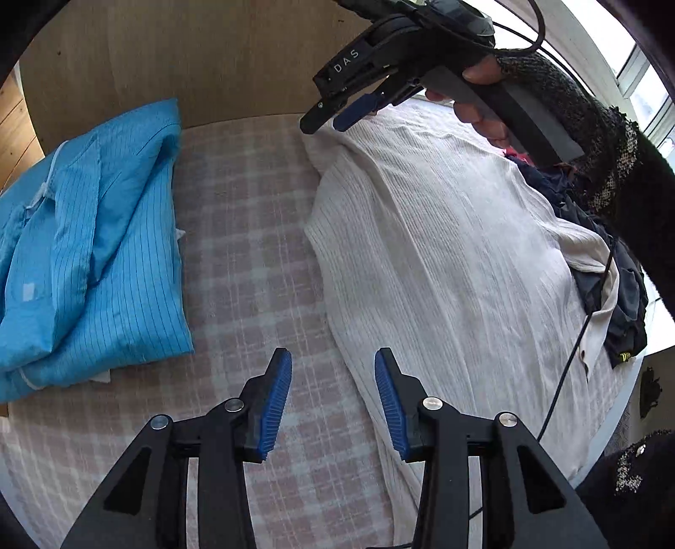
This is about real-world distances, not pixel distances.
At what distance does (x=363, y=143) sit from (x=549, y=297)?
0.31m

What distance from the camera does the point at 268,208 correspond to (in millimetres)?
227

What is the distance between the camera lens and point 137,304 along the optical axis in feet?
0.41

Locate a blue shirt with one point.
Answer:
(92,236)

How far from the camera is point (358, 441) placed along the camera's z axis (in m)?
0.16

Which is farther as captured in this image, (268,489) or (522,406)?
(522,406)

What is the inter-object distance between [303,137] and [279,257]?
0.556 ft

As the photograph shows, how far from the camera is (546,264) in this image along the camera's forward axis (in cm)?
27.5

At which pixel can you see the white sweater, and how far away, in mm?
(443, 254), 241 mm

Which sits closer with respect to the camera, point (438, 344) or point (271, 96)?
point (438, 344)

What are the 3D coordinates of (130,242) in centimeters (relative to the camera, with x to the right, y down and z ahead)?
(-14.0, -3.0, 13.6)

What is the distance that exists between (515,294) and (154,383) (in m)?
0.36

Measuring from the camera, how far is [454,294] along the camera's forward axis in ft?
0.74

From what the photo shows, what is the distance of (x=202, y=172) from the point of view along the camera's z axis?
232 millimetres

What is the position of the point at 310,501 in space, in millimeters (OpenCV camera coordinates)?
(-17, 157, 140)

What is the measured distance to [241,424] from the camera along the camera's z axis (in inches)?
2.78

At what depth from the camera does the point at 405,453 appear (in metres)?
0.06

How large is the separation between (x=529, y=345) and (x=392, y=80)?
0.28 meters

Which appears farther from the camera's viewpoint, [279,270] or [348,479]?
[279,270]
